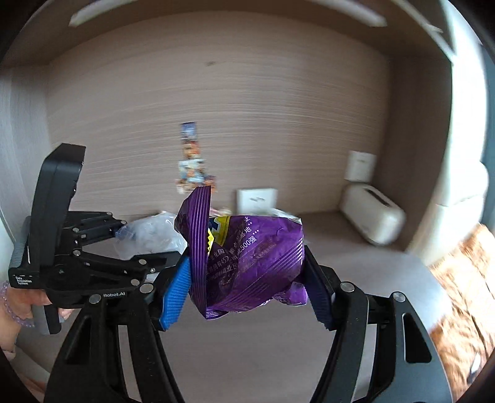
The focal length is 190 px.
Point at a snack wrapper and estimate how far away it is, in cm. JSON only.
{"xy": [251, 263], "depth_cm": 9.5}
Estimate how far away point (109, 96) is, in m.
0.287
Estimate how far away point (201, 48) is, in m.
0.279
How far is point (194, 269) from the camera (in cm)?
10.1
